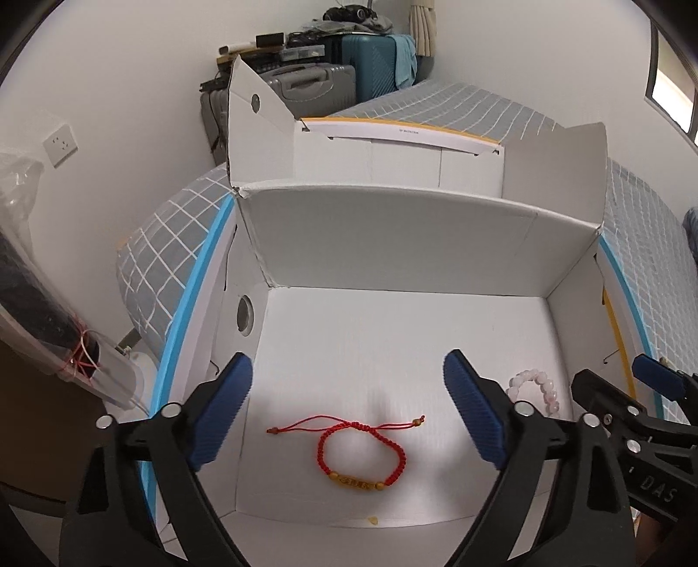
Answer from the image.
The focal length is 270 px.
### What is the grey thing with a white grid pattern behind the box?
It is a bed with a checked cover.

### I want to know how far the open white box at (392, 244) is from the pink beads at (534, 384).
Roughly 19.6cm

### please estimate depth for the open white box at (392, 244)
Roughly 21.2cm

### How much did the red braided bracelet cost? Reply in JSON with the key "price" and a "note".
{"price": null, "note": "The photo doesn't show what the bracelet cost."}

### What is the true 3D distance from the spot at (155, 438) to the spot at (224, 330)?
Roughly 11.5cm

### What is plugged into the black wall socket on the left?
The socket is white, and nothing is plugged in.

